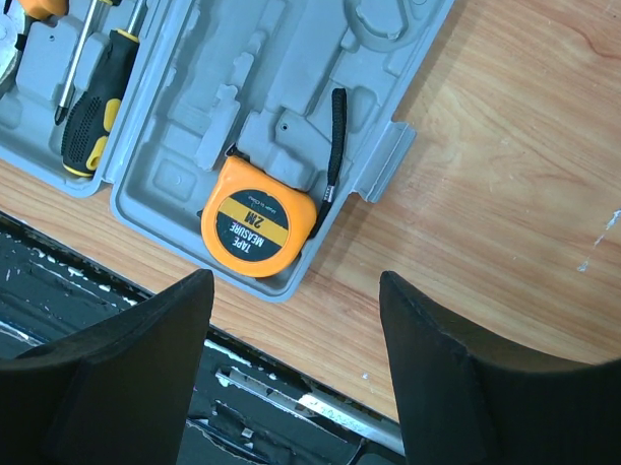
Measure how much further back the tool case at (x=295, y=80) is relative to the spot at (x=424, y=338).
11.4 centimetres
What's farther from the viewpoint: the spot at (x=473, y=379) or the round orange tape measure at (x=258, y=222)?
the round orange tape measure at (x=258, y=222)
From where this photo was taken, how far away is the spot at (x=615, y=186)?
21.7 centimetres
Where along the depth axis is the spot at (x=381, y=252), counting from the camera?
24.0 centimetres
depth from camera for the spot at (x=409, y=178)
22.9 centimetres
